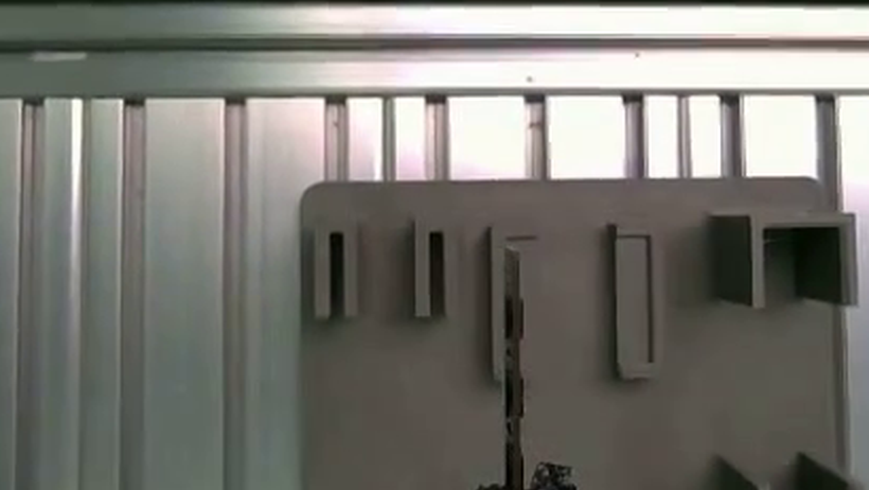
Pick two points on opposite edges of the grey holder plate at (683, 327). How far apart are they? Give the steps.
Physical size ≈ 20.9 cm
Edge pixels: (306, 401), (842, 395)
Size in the image = √((842 − 306)² + (401 − 395)²) = 536 px
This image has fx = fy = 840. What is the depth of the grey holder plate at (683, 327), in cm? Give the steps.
Depth = focal length × physical size ÷ size in the image = 840 × 20.9 ÷ 536 = 32.8 cm
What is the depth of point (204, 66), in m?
0.329
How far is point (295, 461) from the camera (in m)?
0.322
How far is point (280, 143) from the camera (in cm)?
32.8
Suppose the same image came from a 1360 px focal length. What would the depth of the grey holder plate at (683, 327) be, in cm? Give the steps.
Depth = focal length × physical size ÷ size in the image = 1360 × 20.9 ÷ 536 = 53.0 cm
